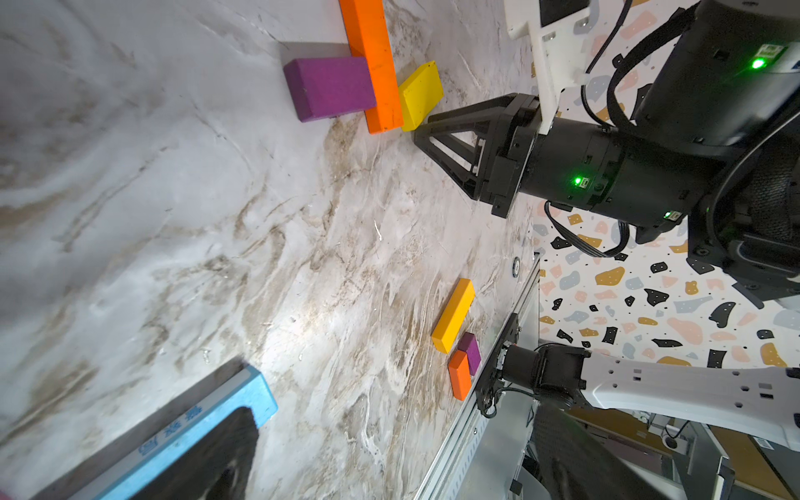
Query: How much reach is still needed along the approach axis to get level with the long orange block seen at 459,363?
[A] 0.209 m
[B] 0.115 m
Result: A
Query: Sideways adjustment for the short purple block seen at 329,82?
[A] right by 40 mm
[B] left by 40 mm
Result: B
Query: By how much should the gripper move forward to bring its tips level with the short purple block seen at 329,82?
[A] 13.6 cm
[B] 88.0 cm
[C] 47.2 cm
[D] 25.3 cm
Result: A
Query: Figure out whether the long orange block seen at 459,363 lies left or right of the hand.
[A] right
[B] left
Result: A
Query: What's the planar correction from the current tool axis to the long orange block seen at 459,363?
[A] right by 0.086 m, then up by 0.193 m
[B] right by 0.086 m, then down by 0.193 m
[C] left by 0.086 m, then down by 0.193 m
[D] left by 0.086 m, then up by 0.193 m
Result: B
